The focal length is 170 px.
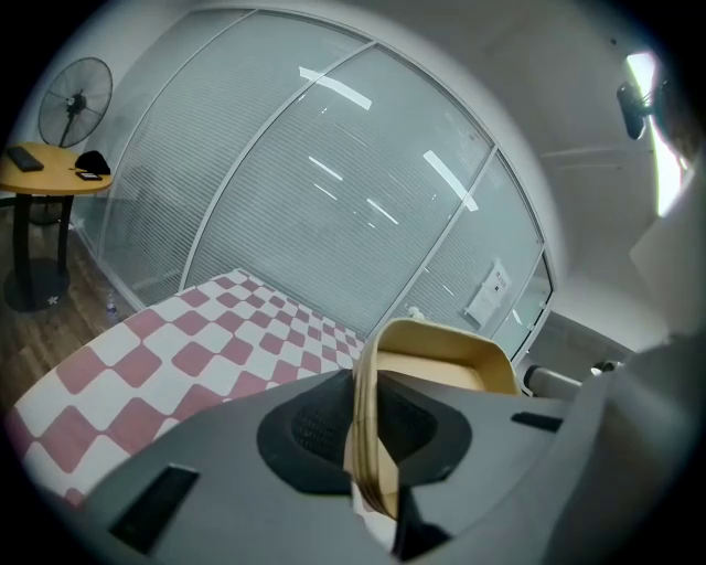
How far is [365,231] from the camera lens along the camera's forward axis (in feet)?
2.624

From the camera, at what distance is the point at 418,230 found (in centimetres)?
84.5

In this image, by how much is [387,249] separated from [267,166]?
2.384 ft

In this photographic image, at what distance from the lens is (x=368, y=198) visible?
0.757 meters

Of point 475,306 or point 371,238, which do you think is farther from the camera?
point 475,306

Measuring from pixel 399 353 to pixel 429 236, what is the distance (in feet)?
2.895

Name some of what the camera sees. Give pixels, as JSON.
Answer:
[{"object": "pedestal fan", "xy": [74, 100]}]

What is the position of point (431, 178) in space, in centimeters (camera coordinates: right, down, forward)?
(41.8, -59.5, 77.6)

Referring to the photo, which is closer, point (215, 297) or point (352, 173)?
point (215, 297)

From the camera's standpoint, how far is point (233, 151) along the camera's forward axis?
0.556 meters

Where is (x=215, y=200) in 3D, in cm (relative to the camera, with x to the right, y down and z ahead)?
(-67.7, -41.1, 60.4)

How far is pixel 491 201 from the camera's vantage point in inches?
34.17

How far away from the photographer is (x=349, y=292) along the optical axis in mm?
869

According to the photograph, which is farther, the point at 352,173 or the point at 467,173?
the point at 467,173

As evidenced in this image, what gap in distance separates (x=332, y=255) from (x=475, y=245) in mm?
916

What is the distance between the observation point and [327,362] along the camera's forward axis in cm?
53.3

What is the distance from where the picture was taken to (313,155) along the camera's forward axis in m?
0.651

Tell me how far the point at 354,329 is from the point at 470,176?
1.192 m
